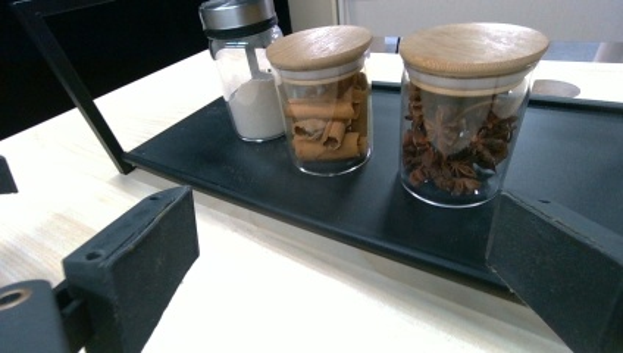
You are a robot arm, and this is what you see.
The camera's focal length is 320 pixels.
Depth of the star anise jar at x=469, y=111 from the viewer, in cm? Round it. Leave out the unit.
17
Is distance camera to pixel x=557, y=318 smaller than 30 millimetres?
No.
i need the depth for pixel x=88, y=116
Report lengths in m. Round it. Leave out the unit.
0.26
